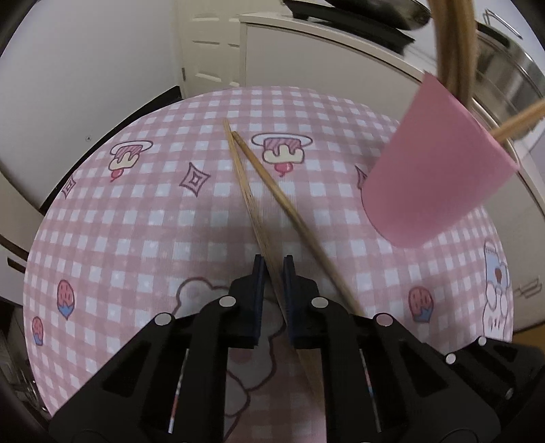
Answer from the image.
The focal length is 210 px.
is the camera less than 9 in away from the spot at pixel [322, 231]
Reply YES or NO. YES.
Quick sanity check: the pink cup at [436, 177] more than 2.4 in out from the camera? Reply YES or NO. YES.
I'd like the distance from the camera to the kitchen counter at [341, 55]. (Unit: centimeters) 28.7 cm.
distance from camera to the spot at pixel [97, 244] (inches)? 4.6 in.
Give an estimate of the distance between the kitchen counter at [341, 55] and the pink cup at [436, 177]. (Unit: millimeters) 329 mm.
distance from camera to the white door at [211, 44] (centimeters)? 89.3 cm.
